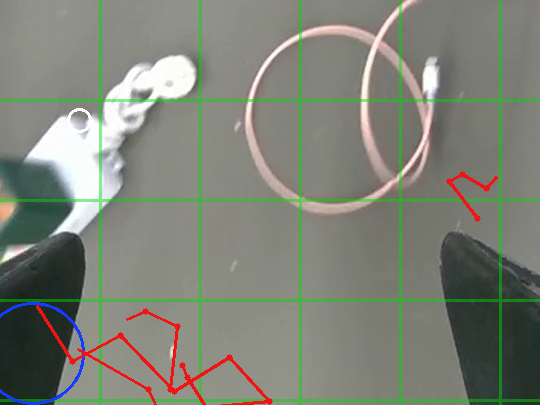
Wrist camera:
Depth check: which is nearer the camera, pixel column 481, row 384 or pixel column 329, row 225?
pixel column 481, row 384
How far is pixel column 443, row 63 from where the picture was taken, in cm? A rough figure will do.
39 cm
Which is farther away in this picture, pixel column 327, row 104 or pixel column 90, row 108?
pixel column 90, row 108
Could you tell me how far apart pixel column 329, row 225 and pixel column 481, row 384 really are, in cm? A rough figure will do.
30 cm
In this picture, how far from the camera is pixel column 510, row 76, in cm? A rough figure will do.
37 cm
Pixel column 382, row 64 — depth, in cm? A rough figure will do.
41 cm
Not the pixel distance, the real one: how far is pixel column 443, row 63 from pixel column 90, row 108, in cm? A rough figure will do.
31 cm
